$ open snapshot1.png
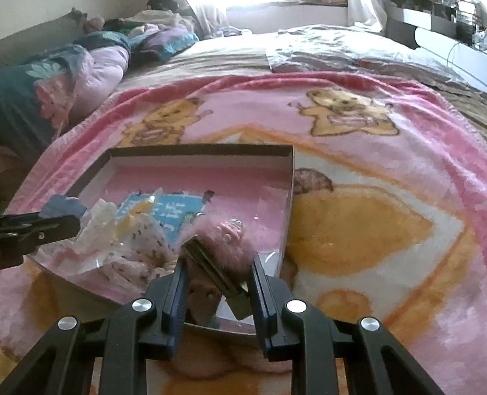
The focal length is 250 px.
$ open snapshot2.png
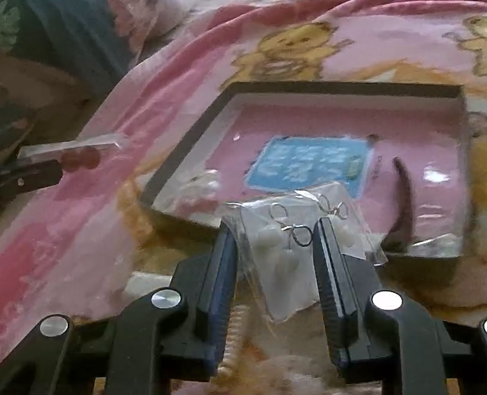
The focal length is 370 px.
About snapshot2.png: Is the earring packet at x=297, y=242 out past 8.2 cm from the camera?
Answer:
Yes
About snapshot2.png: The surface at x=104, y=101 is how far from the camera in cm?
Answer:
59
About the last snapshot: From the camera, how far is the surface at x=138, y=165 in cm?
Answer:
49
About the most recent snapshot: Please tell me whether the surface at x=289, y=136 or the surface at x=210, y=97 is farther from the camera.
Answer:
surface at x=210, y=97
